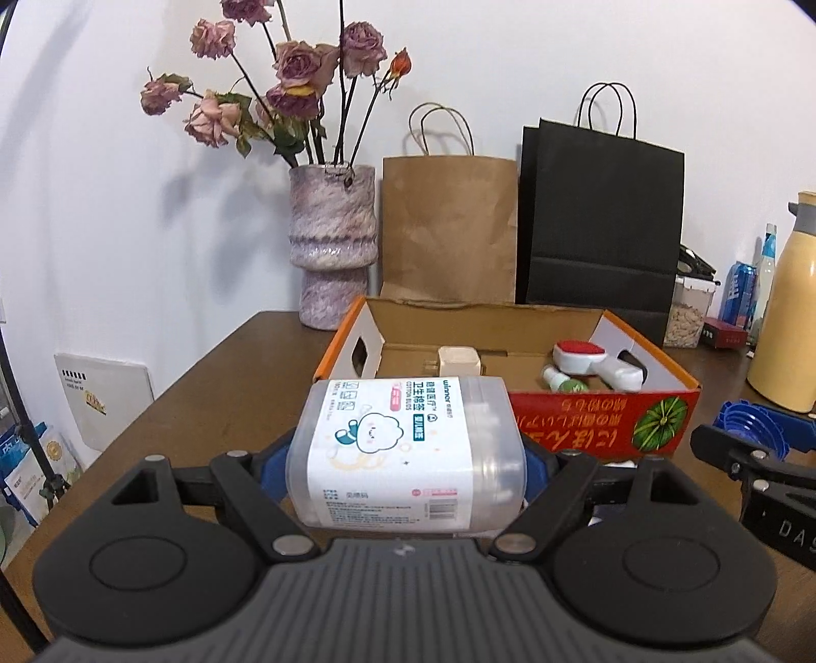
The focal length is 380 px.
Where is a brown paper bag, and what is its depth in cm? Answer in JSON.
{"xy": [449, 210], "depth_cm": 52.9}
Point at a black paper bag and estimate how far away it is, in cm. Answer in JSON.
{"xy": [607, 217], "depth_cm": 46.8}
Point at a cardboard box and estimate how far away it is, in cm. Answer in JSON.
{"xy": [406, 343], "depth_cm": 49.3}
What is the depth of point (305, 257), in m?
0.502
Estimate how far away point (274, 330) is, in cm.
55.2
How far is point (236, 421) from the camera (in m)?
0.329
